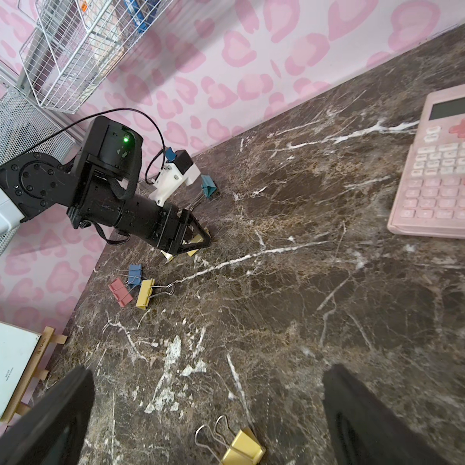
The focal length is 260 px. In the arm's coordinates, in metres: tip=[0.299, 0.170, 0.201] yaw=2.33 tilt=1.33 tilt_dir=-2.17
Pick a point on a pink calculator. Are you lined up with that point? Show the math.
Pink calculator: at (460, 189)
Going straight down, the gripper lands at: (370, 452)
Gap right in the image ≈ 0.147 m
Gap up in the image ≈ 0.155 m
Image right, in the arm's axes = (cos(yaw), sin(yaw)) = (cos(2.33), sin(2.33)) = (-0.688, 0.725)
Image up, in the arm's axes = (-sin(yaw), cos(yaw)) = (-0.725, -0.688)
Move = gap right × image right + gap up × image up = 0.147 × (-0.688, 0.725) + 0.155 × (-0.725, -0.688) = (-0.214, 0.000) m
New position = tip + move = (0.299, 0.170) + (-0.214, 0.000) = (0.085, 0.170) m
Length of the move = √((-0.214)² + 0.000²) = 0.214 m
Lined up (within 0.02 m)? 0.214 ≥ 0.02, so no
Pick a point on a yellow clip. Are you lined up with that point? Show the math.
Yellow clip: at (145, 291)
Going straight down, the gripper lands at: (370, 452)
Gap right in the image ≈ -0.287 m
Gap up in the image ≈ 0.242 m
Image right, in the arm's axes = (cos(yaw), sin(yaw)) = (cos(2.33), sin(2.33)) = (-0.688, 0.725)
Image up, in the arm's axes = (-sin(yaw), cos(yaw)) = (-0.725, -0.688)
Move = gap right × image right + gap up × image up = -0.287 × (-0.688, 0.725) + 0.242 × (-0.725, -0.688) = (0.022, -0.375) m
New position = tip + move = (0.299, 0.170) + (0.022, -0.375) = (0.321, -0.205) m
Length of the move = √(0.022² + (-0.375)²) = 0.376 m
Lined up (within 0.02 m)? 0.376 ≥ 0.02, so no
